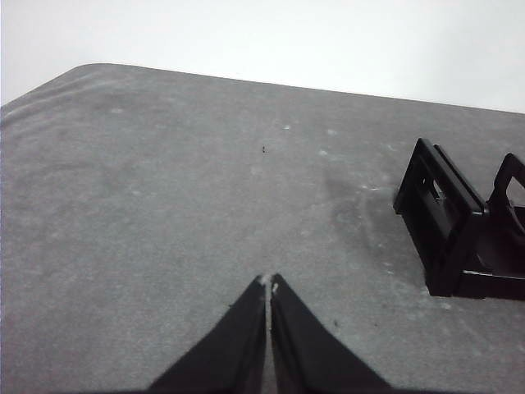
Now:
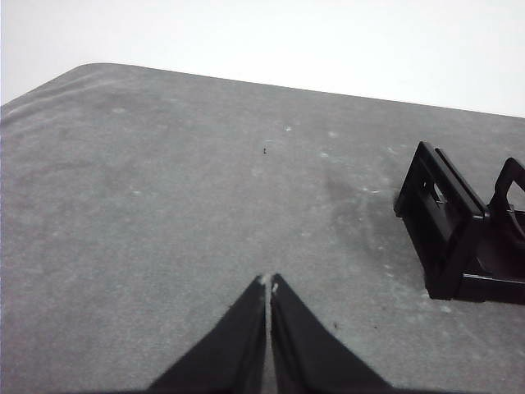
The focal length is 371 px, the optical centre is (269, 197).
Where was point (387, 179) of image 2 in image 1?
[386, 176]
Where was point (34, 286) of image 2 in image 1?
[33, 288]
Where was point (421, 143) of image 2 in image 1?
[419, 139]
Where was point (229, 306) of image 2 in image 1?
[229, 305]
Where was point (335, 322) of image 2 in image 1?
[334, 320]
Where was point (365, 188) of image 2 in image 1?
[364, 185]
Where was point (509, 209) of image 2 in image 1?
[509, 205]
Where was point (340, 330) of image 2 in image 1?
[340, 328]
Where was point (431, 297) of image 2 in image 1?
[432, 294]
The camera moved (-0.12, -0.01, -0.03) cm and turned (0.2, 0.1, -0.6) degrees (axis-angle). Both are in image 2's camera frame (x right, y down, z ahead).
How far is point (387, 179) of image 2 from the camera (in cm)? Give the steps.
Match in image 1: (386, 176)
Lens distortion: small
With the camera's turn undone = (386, 176) rotated by (-0.2, -0.1, 0.6) degrees = (385, 179)
Disparity in x = 385 - 387 = -2 px, too small to triangulate
Depth ≈ 44.8 cm
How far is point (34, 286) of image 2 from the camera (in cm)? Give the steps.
Match in image 1: (33, 288)
Lens distortion: small
With the camera's turn undone = (33, 288) rotated by (-0.2, -0.1, 0.6) degrees = (31, 287)
Disparity in x = 31 - 34 = -3 px, too small to triangulate
Depth ≈ 25.7 cm
